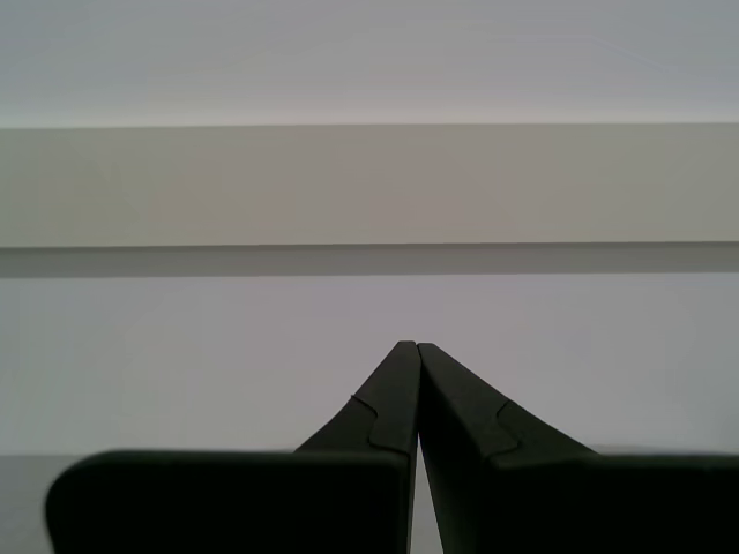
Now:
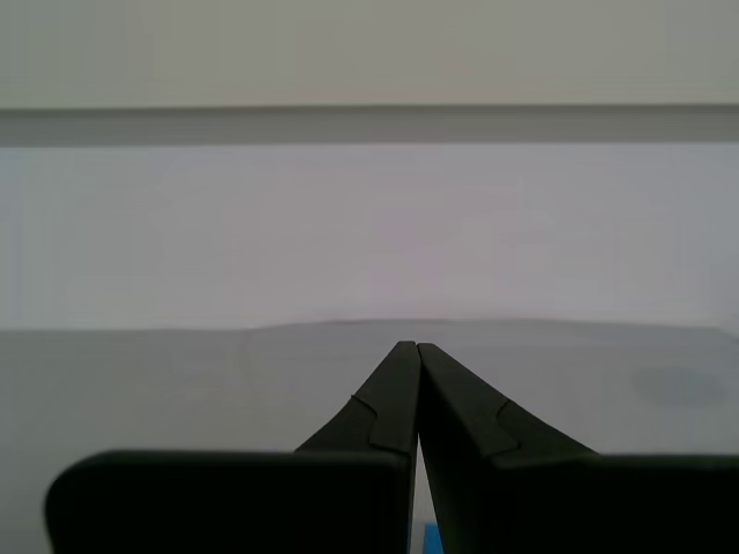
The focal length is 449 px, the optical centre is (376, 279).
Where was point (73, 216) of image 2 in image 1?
[80, 342]
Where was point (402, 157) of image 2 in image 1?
[400, 288]
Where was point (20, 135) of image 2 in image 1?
[39, 269]
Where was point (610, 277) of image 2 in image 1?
[608, 400]
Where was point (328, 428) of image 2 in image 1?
on the gripper
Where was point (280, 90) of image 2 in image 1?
[285, 233]
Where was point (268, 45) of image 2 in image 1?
[276, 196]
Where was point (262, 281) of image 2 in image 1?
[262, 405]
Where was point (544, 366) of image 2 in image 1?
hidden
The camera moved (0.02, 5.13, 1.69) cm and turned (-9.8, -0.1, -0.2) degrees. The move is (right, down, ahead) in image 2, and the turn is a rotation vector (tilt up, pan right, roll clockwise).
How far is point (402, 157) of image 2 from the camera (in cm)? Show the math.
In image 1: (400, 288)
Lens distortion: small
Corrected for the turn = (400, 288) rotated by (9.8, 0.1, 0.2) degrees = (401, 211)
Parallax in y = 211 − 157 = 54 px
Pixels from centre = 211 − 279 = -68 px
Depth = (focal length × move down − pixels from centre × move ahead) / parallax = (449 × 5.13 − (-68) × 1.69) / 54 = (2303.37 − (-114.92)) / 54 = 2418.29 / 54 = 44.8 cm
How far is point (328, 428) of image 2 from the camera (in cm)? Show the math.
In image 1: it moves with the camera, so can't triangulate
Depth by eye ≈ 6.3 cm
